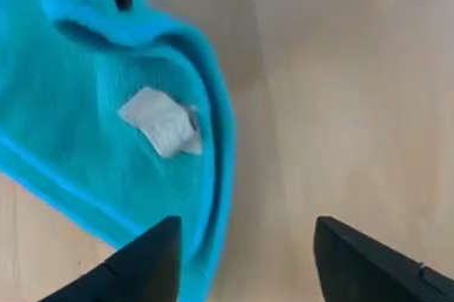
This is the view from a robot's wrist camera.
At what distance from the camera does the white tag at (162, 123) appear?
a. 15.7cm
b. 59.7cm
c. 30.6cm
a
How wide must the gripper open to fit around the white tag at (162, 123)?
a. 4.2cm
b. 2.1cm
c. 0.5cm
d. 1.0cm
b
